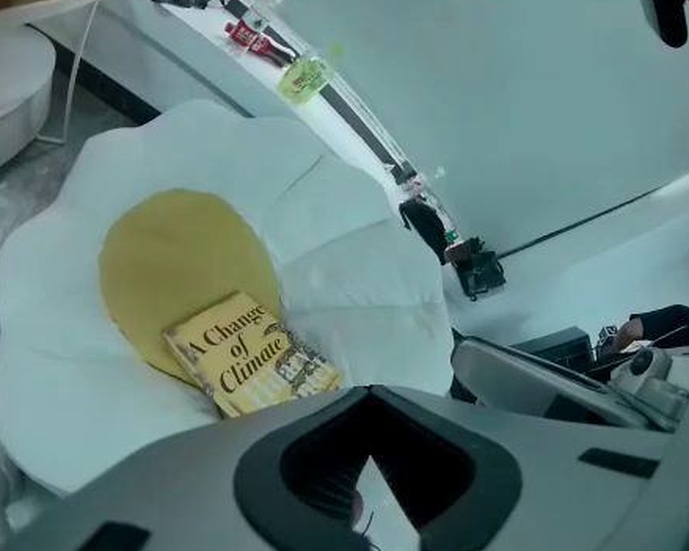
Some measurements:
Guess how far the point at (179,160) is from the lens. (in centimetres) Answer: I'd say 39.8 cm.
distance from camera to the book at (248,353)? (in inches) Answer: I'd estimate 13.2 in.
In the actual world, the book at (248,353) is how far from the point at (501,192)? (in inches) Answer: They're about 47.9 in apart.
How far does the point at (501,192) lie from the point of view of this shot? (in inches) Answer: Estimated at 38.2 in.
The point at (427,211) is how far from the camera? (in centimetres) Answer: About 98.9 cm from the camera.
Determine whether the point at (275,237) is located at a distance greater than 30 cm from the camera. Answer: yep
